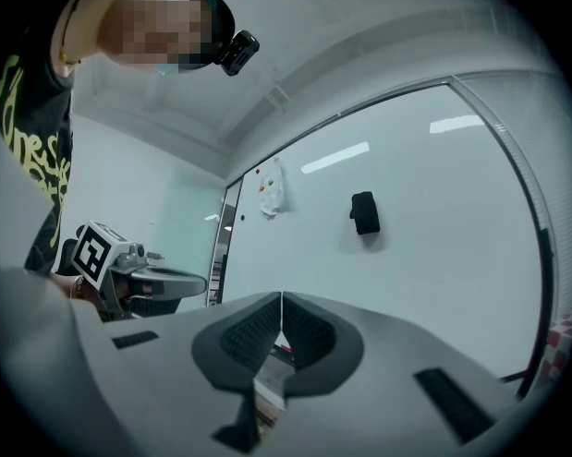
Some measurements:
[request] Any idea how far point x=269, y=168 is from the eraser near x=363, y=213? (in mm)
[reply] The distance from point x=269, y=168 to the eraser near x=363, y=213 is 603 mm.
[request] Need to know the nearer one: the eraser near x=363, y=213 or point x=323, y=233.
[reply] Depth-wise, of the eraser near x=363, y=213 and point x=323, y=233, the nearer is the eraser near x=363, y=213.
[request] what is distance of point x=286, y=103 to the camera
(in mm)
[reply] The camera is separated from point x=286, y=103 by 1614 mm.
